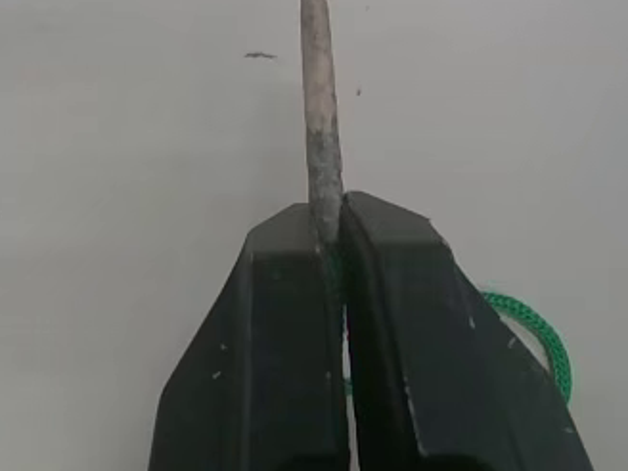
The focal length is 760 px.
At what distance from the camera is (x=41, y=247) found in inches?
5.09

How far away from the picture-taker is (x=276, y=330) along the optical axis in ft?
0.224

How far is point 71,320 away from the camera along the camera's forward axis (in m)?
0.123

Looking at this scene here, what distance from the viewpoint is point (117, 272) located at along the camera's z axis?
0.419 feet

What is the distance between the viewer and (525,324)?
12.7 centimetres

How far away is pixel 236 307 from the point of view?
7.2 cm

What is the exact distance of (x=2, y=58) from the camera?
0.152m

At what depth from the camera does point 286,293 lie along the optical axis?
72 millimetres

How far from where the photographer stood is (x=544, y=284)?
0.134 m

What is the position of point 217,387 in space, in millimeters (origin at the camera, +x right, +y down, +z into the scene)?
(-8, 13, 66)
